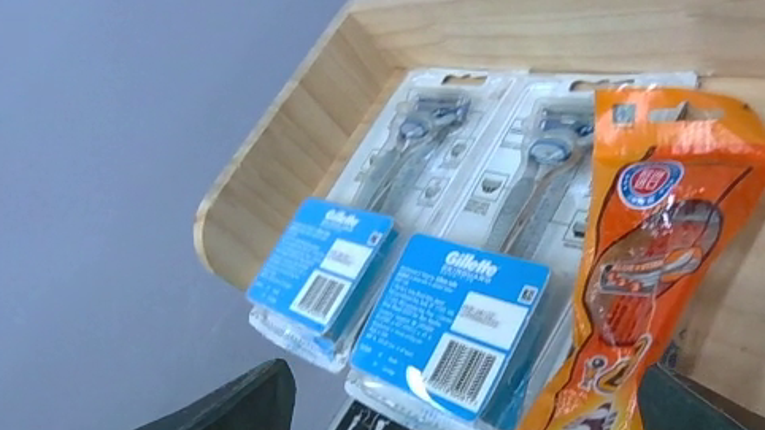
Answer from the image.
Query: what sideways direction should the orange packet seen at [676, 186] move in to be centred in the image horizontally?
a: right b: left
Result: b
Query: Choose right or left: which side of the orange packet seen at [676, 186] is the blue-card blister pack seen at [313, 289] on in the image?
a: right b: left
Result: b
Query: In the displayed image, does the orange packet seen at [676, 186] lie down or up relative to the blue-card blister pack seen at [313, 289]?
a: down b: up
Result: b
